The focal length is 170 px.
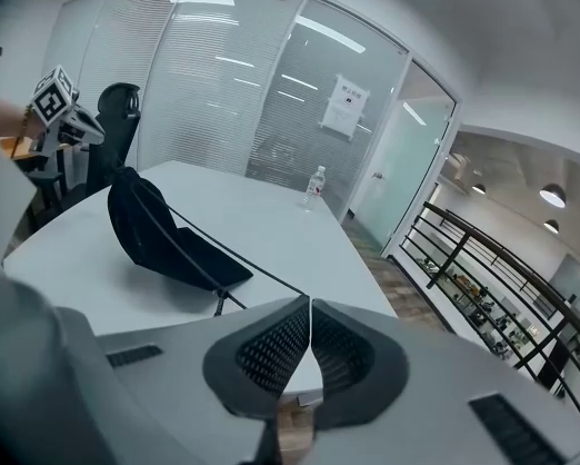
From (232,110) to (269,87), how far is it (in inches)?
13.59

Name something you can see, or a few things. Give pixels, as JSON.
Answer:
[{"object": "water bottle", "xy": [312, 186]}]

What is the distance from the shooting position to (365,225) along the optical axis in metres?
2.549

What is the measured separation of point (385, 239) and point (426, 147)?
4.352ft

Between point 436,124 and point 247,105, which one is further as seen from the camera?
point 436,124

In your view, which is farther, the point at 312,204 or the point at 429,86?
the point at 429,86

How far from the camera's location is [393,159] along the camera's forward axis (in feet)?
6.474

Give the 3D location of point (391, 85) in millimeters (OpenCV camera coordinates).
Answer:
(896, -1358, 1038)

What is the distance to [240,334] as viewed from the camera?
0.068m

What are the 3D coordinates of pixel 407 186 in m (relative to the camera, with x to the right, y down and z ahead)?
(1.467, -0.573, 1.754)

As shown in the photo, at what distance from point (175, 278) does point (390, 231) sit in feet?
7.684

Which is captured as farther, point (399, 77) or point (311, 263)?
point (399, 77)

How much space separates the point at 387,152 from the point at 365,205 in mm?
916

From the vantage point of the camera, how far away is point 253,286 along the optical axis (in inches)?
13.88

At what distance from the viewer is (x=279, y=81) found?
1.041 m

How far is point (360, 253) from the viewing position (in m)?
2.071

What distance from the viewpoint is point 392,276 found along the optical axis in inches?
70.39

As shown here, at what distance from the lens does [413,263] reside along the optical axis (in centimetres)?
204.1
